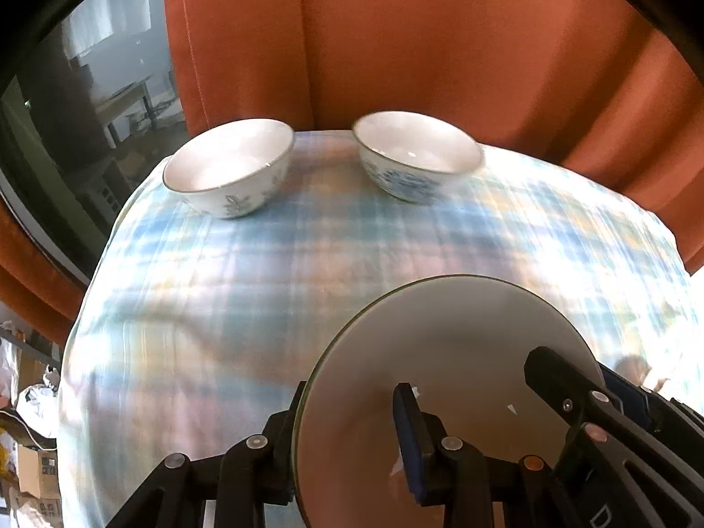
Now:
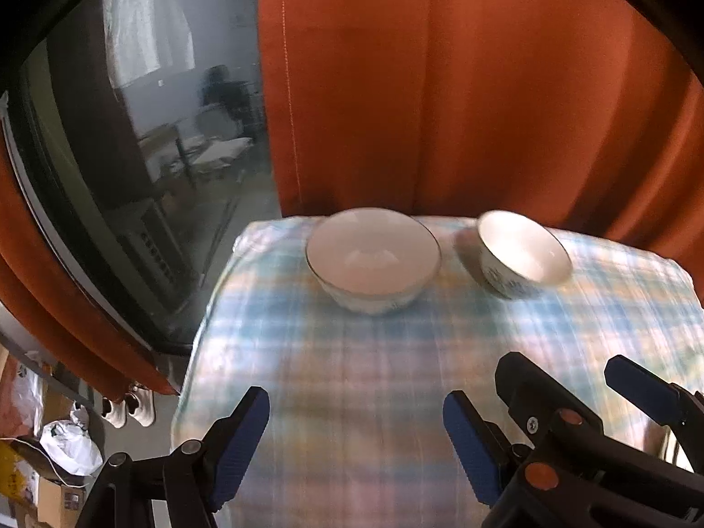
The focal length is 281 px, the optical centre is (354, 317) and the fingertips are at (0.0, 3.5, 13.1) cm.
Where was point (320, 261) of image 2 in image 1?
[173, 172]
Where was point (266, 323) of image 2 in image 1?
[145, 241]
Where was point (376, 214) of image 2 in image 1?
[240, 123]
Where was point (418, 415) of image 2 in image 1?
[255, 321]
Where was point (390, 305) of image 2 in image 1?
[225, 199]
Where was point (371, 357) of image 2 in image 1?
[221, 262]
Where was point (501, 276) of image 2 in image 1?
[377, 168]
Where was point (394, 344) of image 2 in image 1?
[248, 248]
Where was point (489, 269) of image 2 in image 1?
[366, 164]
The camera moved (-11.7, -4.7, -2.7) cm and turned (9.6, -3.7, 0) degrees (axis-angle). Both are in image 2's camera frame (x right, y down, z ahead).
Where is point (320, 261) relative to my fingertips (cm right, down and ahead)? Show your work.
Match in image 1: (173, 172)
Lens distortion: too large to triangulate
Depth ≈ 25.8 cm
Right of the camera = (x - centre x) * depth / focal length = (320 - 354) * 25.8 / 281 = -3.1 cm
Down from the camera = (y - centre y) * depth / focal length = (261 - 317) * 25.8 / 281 = -5.1 cm
Offset = (right, down, depth) - fingertips = (-3.1, -5.1, 25.8) - (0.0, 3.5, 13.1) = (-3.1, -8.6, 12.7) cm
Between the fingers? no
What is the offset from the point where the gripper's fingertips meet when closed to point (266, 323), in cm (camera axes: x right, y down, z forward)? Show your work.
Match in image 1: (145, 241)
Lens distortion: too large to triangulate
Depth ≈ 28.4 cm
Right of the camera ≈ -9.2 cm
Down from the camera ≈ 0.7 cm
Offset = (right, down, depth) - fingertips = (-9.2, 0.7, 28.4) - (0.0, 3.5, 13.1) = (-9.2, -2.8, 15.3) cm
Between the fingers? no
